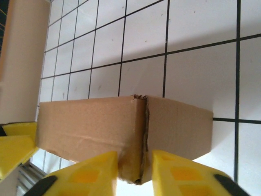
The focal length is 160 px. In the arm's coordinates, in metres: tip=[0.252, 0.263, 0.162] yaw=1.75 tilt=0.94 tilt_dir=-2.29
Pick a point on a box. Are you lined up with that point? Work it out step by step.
Box: at (90, 126)
Going straight down, the gripper lands at: (134, 159)
Error right in the picture ≈ -0.038 m
Error up in the picture ≈ 0.020 m
Picture right, in the arm's axes = (cos(yaw), sin(yaw)) = (cos(1.75), sin(1.75)) = (-0.178, 0.984)
Picture up, in the arm's axes = (-sin(yaw), cos(yaw)) = (-0.984, -0.178)
Move = error right × picture right + error up × picture up = -0.038 × (-0.178, 0.984) + 0.020 × (-0.984, -0.178) = (-0.013, -0.041) m
Target = tip + move = (0.252, 0.263) + (-0.013, -0.041) = (0.239, 0.222) m
Length of the move = √((-0.013)² + (-0.041)²) = 0.043 m
Lined up (within 0.02 m)? 0.043 ≥ 0.02, so no
